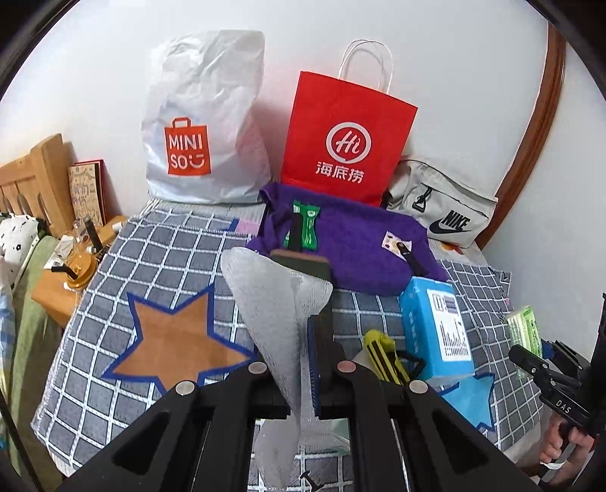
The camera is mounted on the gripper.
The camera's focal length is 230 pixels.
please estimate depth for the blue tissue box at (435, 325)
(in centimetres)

26.7 cm.

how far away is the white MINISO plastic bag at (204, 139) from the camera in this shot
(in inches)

11.8 in.

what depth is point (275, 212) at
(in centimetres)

39.6 cm.

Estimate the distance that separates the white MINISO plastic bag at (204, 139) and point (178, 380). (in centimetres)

33.2 cm.

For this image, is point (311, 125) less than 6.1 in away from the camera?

No.

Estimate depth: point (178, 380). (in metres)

0.210 m.

